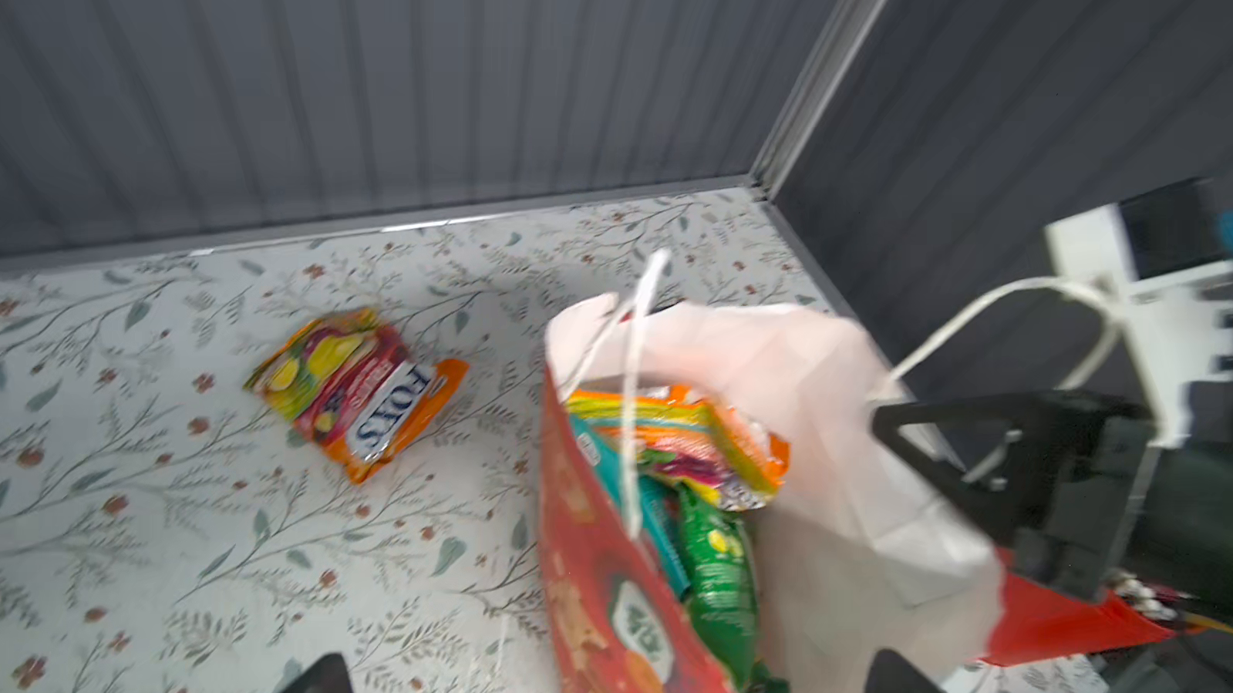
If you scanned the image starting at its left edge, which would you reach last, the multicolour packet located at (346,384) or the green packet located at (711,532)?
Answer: the green packet
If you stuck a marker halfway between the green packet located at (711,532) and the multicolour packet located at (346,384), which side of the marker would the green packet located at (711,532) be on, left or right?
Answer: right
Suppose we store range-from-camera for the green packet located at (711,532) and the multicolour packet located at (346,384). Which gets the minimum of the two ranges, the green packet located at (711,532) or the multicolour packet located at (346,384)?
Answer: the green packet
